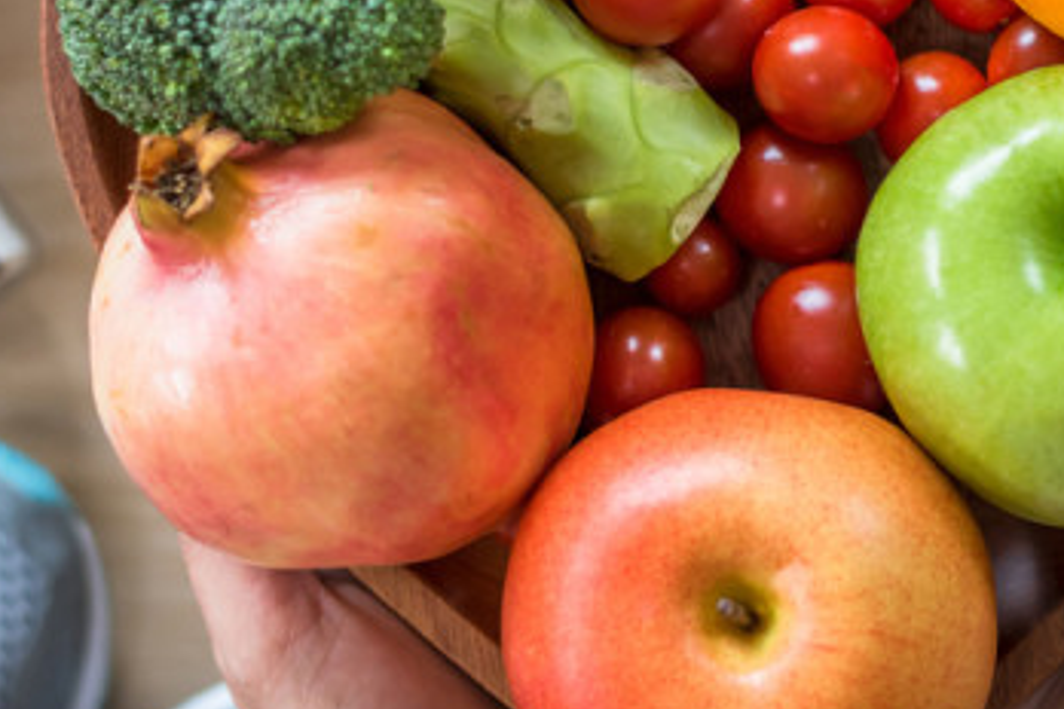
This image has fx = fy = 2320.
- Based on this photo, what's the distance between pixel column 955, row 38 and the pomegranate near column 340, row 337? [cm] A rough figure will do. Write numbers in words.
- fourteen centimetres
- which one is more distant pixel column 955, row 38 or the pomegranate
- pixel column 955, row 38
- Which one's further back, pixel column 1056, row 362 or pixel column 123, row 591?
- pixel column 123, row 591
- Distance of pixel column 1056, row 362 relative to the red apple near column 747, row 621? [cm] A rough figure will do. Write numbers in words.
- seven centimetres
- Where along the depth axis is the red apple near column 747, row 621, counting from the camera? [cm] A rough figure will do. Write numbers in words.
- thirty-eight centimetres
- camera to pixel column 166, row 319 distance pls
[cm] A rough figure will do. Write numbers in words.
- thirty-seven centimetres
